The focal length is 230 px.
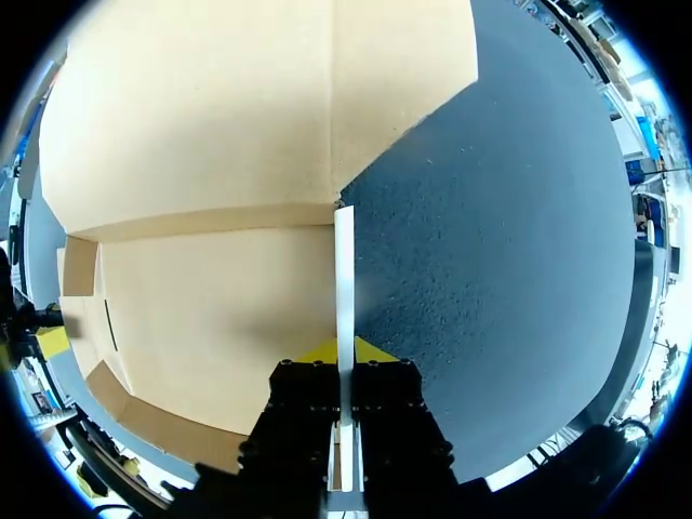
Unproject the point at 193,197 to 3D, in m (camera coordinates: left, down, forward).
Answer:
(0.080, -0.032, 0.095)

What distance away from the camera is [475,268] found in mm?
111

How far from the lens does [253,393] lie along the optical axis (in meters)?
0.106

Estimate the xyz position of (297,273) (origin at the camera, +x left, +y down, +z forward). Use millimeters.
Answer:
(24, 6, 104)

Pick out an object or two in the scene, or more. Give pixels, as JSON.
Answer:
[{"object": "upright side wall", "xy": [344, 292]}]

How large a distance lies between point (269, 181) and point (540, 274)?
0.174 meters

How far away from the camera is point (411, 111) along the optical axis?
0.342ft

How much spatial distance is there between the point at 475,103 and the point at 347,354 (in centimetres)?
16.2

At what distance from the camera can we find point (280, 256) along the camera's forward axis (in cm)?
10.2

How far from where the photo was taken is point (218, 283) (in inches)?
3.92

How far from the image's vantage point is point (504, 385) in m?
0.119

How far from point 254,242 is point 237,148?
0.051 metres

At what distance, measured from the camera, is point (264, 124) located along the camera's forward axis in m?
0.097

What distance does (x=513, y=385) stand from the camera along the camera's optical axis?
120mm

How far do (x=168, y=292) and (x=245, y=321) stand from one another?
5.4cm
